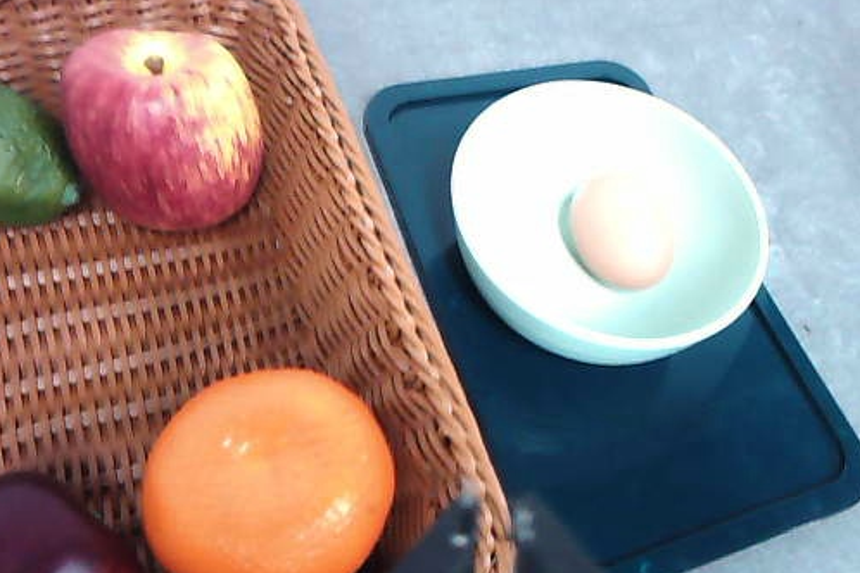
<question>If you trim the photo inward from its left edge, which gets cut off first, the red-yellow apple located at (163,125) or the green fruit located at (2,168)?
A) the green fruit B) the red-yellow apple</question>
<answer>A</answer>
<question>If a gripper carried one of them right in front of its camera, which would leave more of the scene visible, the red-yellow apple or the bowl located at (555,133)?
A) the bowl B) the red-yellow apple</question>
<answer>B</answer>
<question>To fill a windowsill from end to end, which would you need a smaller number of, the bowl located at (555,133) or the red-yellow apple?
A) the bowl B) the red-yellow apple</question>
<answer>A</answer>
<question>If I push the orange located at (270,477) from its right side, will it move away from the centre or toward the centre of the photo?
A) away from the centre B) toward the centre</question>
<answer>A</answer>
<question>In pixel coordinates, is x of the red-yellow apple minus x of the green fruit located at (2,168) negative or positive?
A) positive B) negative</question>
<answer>A</answer>
